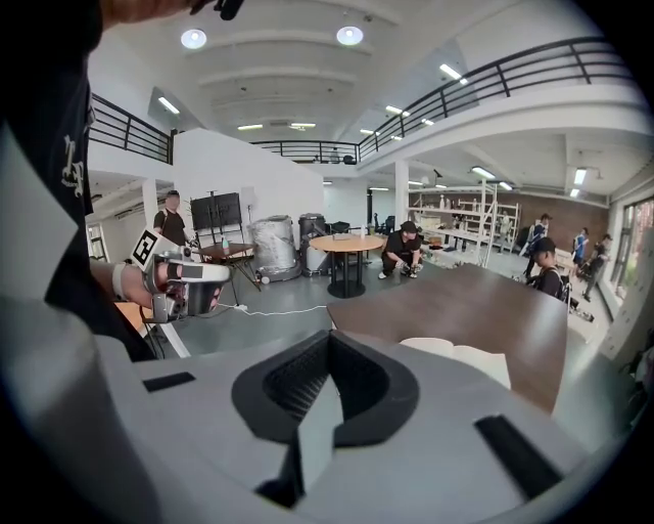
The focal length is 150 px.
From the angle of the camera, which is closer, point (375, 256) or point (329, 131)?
point (375, 256)

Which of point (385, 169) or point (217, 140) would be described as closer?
point (217, 140)

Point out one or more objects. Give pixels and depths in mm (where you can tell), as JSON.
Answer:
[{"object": "table", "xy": [460, 302], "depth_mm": 573}, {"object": "book", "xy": [483, 361]}]

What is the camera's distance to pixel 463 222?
250.6 cm

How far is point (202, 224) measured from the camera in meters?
2.92

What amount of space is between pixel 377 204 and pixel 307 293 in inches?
241.22

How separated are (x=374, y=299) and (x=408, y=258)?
1789 mm

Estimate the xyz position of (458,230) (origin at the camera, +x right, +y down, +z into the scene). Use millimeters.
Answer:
(2582, -502, 2529)

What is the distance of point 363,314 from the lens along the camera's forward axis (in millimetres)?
585

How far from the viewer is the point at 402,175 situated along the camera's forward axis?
332.1cm

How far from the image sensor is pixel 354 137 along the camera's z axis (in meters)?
7.18

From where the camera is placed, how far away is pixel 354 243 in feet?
6.23

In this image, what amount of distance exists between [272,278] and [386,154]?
4155 millimetres

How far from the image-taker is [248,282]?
8.332 feet

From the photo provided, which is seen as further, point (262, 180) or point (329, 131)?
point (329, 131)

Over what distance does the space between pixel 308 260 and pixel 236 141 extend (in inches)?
133.84

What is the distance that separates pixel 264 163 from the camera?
3280 mm

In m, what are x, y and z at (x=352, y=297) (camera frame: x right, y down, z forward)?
(0.310, 0.561, 2.034)
